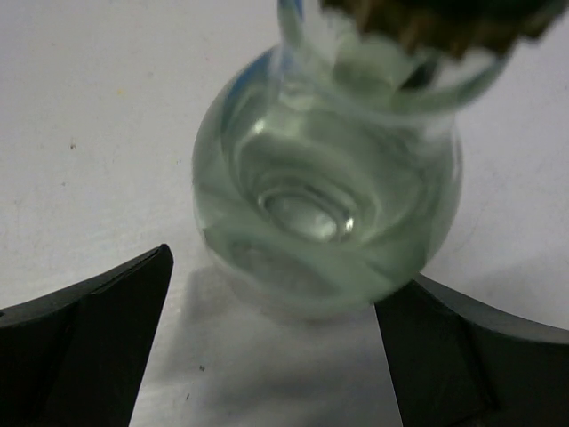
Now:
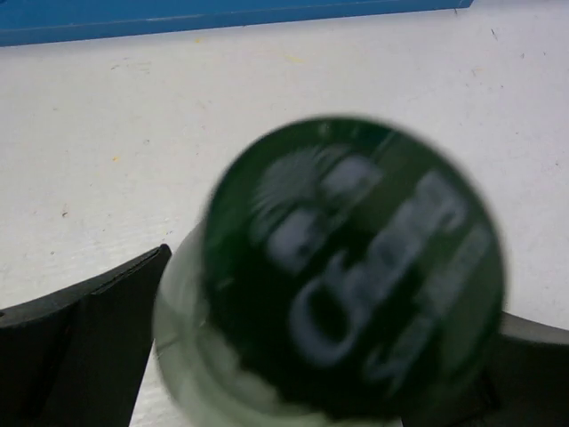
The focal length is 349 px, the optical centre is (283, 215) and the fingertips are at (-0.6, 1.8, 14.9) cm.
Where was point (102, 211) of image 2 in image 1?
[111, 142]
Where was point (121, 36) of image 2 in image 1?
out of view
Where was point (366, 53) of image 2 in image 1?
out of view
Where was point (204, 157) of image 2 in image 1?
[210, 88]
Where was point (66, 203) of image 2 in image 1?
[73, 136]
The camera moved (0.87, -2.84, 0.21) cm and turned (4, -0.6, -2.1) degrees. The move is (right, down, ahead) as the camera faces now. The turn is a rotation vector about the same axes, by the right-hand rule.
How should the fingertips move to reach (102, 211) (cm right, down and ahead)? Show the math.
Match in image 1: (111, 142)
Lens distortion: small
Without the rotation = (111, 142) rotated by (-4, 0.6, 2.1) degrees = (120, 161)
Parallax in y = 161 − 211 = -50 px
Pixels from centre = 161 − 215 = -54 px
Depth = (focal length × move down − pixels from centre × move ahead) / parallax = (349 × (-2.84) − (-54) × 0.21) / (-50) = (-991.16 − (-11.34)) / (-50) = -979.82 / (-50) = 19.6 cm
Right of the camera = (x − centre x) × depth / focal length = (102 − 283) × 19.6 / 349 = -10.2 cm
Down from the camera = (y − centre y) × depth / focal length = (211 − 215) × 19.6 / 349 = -0.2 cm
From the fingertips = (right, down, depth) − fingertips = (-10.2, -0.2, 19.6) − (-0.6, 1.8, 14.9) = (-9.6, -2.0, 4.7) cm
If I closed now, would that point be between the fingertips? no
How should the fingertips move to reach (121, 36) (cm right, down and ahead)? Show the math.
Match in image 1: out of view, so can't triangulate
Depth ≈ 24.5 cm
Right of the camera ≈ -11.5 cm
Down from the camera ≈ -12.8 cm
From the fingertips = (right, down, depth) − fingertips = (-11.5, -12.8, 24.5) − (-0.6, 1.8, 14.9) = (-10.9, -14.6, 9.6) cm
If I closed now, would that point be between the fingertips? no
